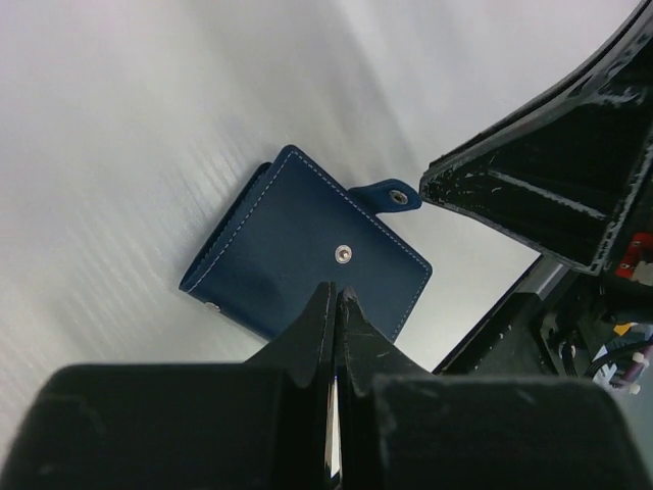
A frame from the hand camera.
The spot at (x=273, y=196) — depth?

17.4 centimetres

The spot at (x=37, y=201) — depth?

15.0 centimetres

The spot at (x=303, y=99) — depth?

20.6 centimetres

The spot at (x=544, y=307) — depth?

29.9 centimetres

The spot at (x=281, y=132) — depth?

19.9 centimetres

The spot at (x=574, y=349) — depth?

30.6 centimetres

